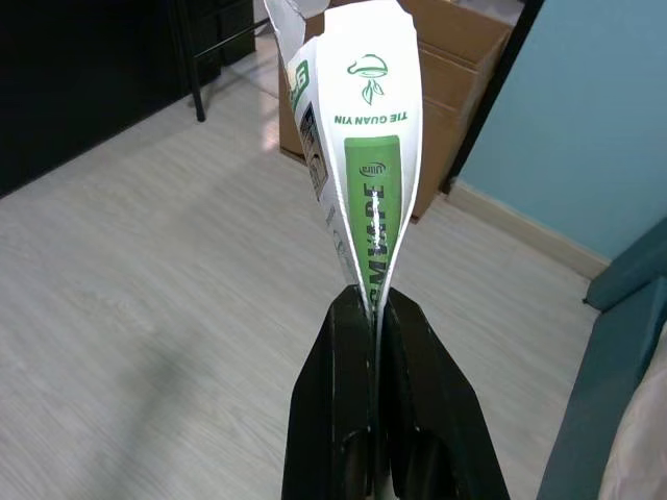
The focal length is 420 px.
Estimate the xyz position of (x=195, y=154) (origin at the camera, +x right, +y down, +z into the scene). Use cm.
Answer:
(-36.8, -23.9, 112.1)

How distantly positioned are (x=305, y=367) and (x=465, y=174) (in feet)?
3.371

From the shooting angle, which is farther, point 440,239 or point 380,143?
point 440,239

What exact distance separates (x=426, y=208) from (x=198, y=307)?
0.577m

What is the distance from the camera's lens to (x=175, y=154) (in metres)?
1.114

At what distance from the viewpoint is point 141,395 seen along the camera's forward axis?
763 mm

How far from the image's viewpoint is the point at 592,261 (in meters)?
0.972

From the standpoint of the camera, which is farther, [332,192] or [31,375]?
[31,375]

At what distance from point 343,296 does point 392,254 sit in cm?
1.6

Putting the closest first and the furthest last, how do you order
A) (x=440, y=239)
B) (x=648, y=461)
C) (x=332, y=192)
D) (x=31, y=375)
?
1. (x=332, y=192)
2. (x=648, y=461)
3. (x=31, y=375)
4. (x=440, y=239)

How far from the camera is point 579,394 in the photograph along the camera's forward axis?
2.738 ft

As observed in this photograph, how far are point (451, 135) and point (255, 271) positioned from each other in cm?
50.0

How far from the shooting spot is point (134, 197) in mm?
1019

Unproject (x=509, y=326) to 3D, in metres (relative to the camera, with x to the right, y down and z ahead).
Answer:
(0.379, 0.178, 0.919)

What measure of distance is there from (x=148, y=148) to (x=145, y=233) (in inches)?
11.16

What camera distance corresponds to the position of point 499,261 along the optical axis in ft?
3.308

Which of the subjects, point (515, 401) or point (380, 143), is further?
point (515, 401)

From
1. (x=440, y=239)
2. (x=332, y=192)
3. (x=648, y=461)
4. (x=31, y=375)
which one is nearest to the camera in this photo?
(x=332, y=192)

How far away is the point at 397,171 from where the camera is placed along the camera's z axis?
114 mm

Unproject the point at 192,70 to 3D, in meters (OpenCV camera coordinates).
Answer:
(-0.357, -0.439, 1.061)

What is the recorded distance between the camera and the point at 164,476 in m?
0.696

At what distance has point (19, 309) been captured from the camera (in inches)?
32.83

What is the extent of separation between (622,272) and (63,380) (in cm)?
111.0
